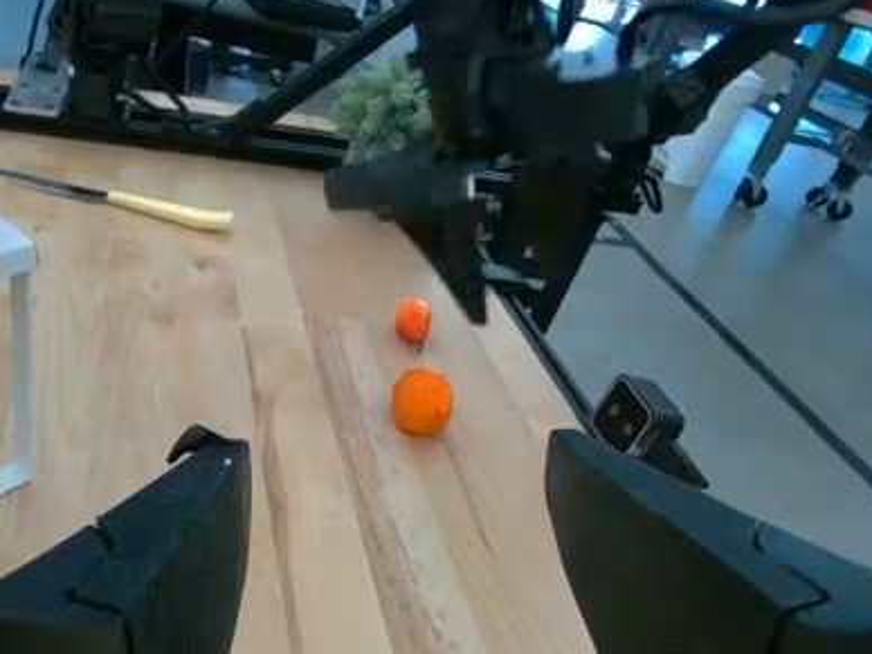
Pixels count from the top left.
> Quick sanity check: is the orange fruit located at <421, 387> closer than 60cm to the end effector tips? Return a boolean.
true
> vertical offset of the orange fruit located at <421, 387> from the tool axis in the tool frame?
down: 13.5cm
